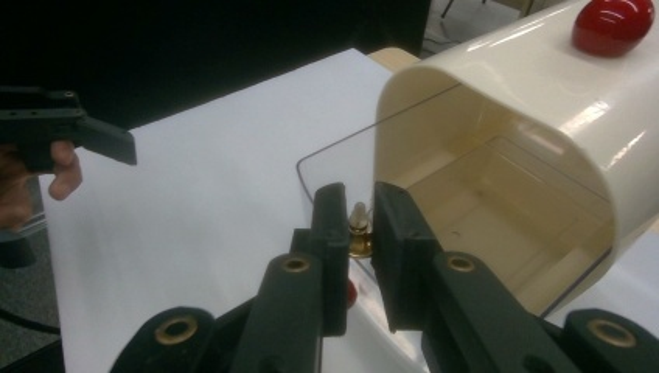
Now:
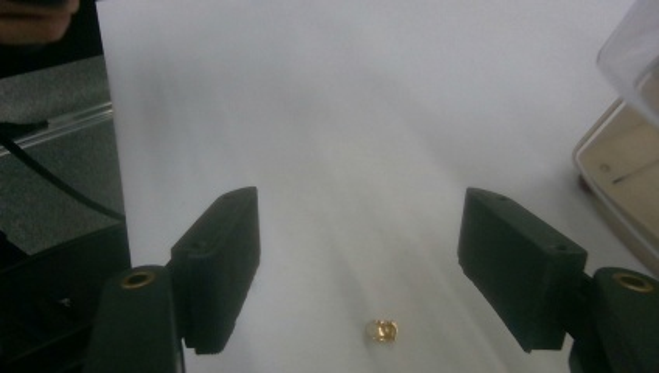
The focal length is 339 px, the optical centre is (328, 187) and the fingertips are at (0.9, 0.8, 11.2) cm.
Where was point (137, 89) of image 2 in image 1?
[73, 235]
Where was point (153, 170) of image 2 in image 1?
[85, 300]
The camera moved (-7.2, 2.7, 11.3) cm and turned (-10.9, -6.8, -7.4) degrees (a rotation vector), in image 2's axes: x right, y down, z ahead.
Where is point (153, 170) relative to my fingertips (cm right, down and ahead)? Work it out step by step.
Match in image 1: (85, 300)
Lens distortion: small, but there's too little parallax to triangulate reliably
Estimated depth ≈ 22.4 cm
Right of the camera ≈ -11.7 cm
Down from the camera ≈ -1.2 cm
Offset = (right, down, depth) - fingertips = (-11.7, -1.2, 22.4) - (0.9, 0.8, 11.2) = (-12.6, -2.0, 11.2) cm
Between the fingers? no
